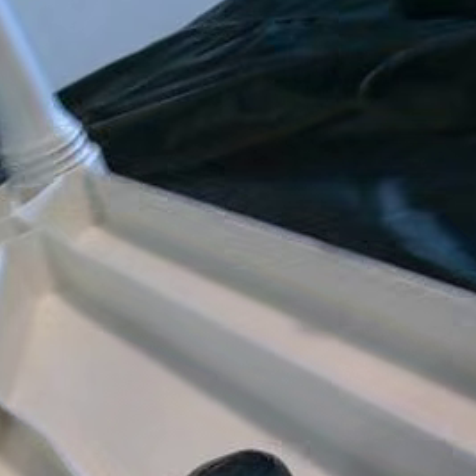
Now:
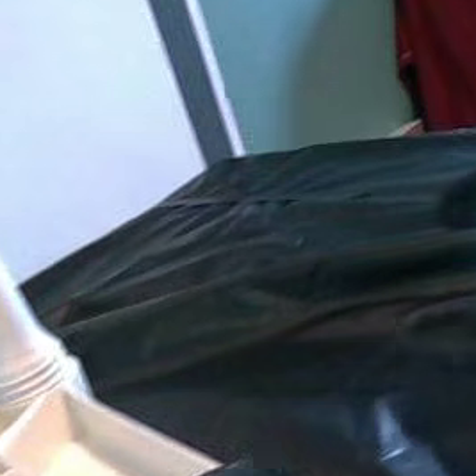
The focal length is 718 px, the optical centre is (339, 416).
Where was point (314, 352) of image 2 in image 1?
[328, 140]
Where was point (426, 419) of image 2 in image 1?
[430, 191]
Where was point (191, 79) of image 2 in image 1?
out of view
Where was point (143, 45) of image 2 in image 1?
out of view
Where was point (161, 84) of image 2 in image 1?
out of view
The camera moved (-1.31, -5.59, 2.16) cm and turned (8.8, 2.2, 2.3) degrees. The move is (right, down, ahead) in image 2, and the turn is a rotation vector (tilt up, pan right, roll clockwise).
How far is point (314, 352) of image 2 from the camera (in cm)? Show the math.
In image 1: (328, 140)
Lens distortion: small
Without the rotation = (328, 140) rotated by (-8.8, -2.2, -2.3) degrees = (293, 261)
Shift in y = 261 - 352 = -91 px
Pixels from centre = 261 - 416 = -155 px
Depth = (focal length · move down - pixels from centre · move ahead) / shift = (718 · (-5.59) - (-155) · 2.16) / (-91) = (-4013.62 - (-334.8)) / (-91) = -3678.82 / (-91) = 40.4 cm
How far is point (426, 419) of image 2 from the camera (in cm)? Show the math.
In image 1: (430, 191)
Lens distortion: small
Without the rotation = (430, 191) rotated by (-8.8, -2.2, -2.3) degrees = (393, 305)
Shift in y = 305 - 419 = -114 px
Pixels from centre = 305 - 416 = -111 px
Depth = (focal length · move down - pixels from centre · move ahead) / shift = (718 · (-5.59) - (-111) · 2.16) / (-114) = (-4013.62 - (-239.76)) / (-114) = -3773.86 / (-114) = 33.1 cm
